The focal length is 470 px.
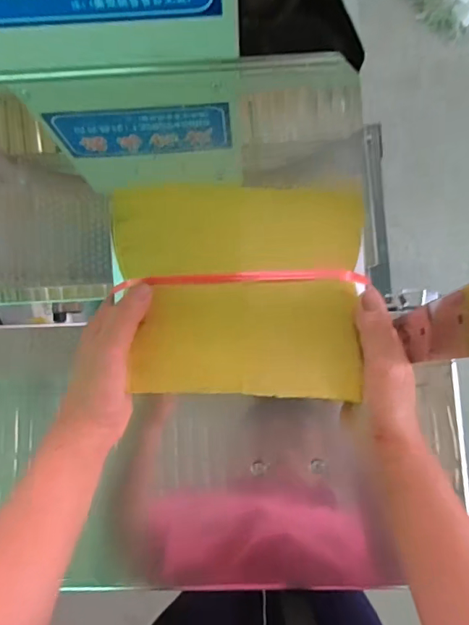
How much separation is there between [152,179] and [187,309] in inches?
17.58

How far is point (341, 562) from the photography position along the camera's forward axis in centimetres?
53.8

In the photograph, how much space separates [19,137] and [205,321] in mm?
860

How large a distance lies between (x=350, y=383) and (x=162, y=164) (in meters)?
0.510

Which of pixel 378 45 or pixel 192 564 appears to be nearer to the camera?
pixel 192 564

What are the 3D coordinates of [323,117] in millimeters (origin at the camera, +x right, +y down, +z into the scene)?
(101, -219, 529)

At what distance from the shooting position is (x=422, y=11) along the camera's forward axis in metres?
1.269

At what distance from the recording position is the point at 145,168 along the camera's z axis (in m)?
0.728

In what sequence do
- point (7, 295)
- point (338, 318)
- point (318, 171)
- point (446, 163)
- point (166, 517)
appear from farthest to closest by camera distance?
point (446, 163)
point (7, 295)
point (166, 517)
point (318, 171)
point (338, 318)

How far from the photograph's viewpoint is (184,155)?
0.715m

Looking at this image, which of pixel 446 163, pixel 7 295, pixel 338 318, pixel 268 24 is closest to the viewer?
pixel 338 318

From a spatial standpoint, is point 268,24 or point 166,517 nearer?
point 268,24

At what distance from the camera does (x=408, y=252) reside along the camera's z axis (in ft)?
3.959

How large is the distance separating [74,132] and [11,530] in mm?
504

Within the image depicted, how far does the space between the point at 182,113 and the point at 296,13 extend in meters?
0.187

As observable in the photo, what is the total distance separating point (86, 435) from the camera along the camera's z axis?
0.335 meters

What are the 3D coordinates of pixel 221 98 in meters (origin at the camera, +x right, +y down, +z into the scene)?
(-0.016, -0.263, 0.580)

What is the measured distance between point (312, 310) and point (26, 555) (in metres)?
0.251

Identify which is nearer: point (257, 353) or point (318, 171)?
point (257, 353)

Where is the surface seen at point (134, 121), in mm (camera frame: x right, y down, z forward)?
(-131, -250, 619)

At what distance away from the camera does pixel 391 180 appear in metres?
1.218

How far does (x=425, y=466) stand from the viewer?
33.5 cm

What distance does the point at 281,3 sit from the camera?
0.568 metres
